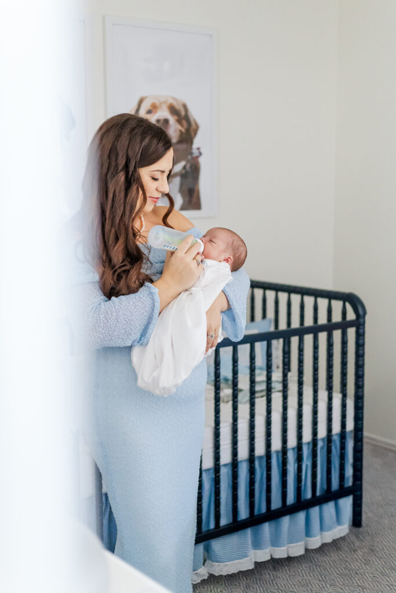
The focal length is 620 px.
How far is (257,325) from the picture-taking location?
258cm

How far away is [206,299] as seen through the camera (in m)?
1.12

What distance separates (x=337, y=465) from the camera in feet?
7.03

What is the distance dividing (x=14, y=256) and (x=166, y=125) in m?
2.56

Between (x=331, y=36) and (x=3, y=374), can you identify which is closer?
(x=3, y=374)

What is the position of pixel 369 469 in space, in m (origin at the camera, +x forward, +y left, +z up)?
(2.71, -0.76, -0.76)

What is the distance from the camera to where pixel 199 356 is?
108cm

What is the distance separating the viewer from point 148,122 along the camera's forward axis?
1101 millimetres

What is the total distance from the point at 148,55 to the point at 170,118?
269 mm

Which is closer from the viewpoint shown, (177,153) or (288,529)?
(288,529)

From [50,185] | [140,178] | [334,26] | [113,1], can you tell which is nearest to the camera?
[50,185]

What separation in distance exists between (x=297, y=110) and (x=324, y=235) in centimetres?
65

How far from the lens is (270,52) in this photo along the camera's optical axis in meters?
2.91

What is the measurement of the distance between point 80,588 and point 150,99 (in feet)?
8.34

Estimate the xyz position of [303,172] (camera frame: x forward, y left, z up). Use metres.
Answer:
(3.11, -0.53, 0.63)

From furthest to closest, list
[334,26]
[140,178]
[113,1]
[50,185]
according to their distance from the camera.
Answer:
1. [334,26]
2. [113,1]
3. [140,178]
4. [50,185]

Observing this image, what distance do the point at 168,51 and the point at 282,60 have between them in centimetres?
63

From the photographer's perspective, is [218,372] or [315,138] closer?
[218,372]

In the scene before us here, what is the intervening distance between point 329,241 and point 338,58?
925 millimetres

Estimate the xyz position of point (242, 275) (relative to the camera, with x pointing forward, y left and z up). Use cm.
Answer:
(126, -9, 4)

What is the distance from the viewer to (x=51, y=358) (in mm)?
240

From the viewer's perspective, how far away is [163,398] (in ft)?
3.88

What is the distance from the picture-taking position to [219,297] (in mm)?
1179
